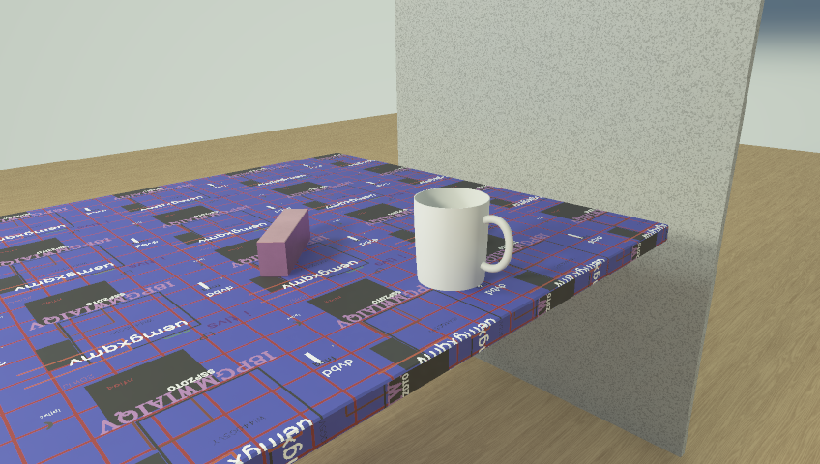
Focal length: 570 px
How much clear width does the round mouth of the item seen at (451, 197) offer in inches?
3.6 in
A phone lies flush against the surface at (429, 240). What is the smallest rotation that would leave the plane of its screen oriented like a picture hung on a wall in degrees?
2 deg
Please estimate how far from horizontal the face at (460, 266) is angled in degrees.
87 deg
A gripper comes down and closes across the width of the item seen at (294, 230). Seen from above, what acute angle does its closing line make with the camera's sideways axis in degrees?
3 deg
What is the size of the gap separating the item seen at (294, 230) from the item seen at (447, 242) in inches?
6.7 in
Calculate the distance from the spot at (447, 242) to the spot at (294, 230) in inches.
9.1 in
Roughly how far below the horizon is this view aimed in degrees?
19 deg
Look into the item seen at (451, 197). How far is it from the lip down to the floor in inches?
4.1 in
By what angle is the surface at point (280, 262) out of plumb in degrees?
0 deg
